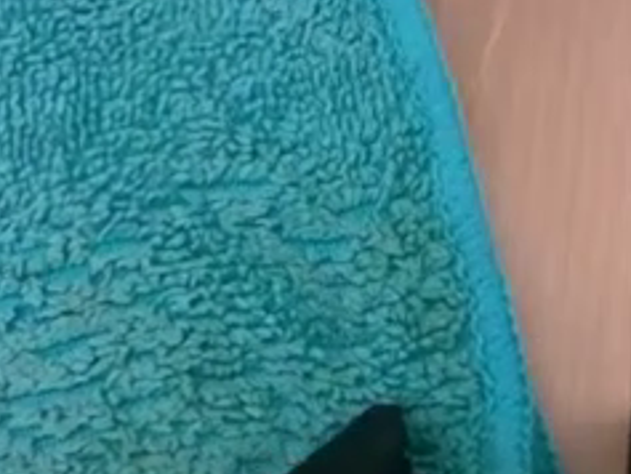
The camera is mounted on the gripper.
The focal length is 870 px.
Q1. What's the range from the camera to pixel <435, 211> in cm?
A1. 9.8

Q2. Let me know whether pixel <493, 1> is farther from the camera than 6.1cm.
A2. Yes

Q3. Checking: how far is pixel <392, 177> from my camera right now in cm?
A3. 10.1

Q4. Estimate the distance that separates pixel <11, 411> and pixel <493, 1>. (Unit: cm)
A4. 7.7

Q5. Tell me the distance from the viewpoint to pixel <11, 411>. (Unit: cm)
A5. 10.4

